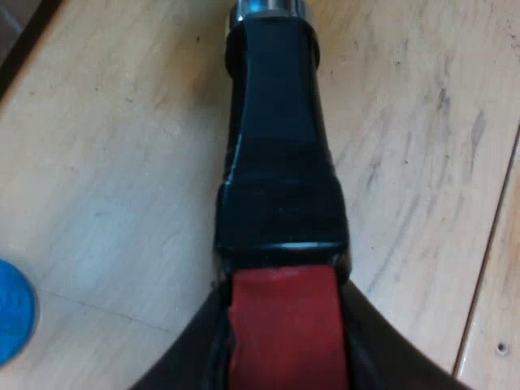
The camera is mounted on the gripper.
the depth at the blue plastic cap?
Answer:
21 centimetres.
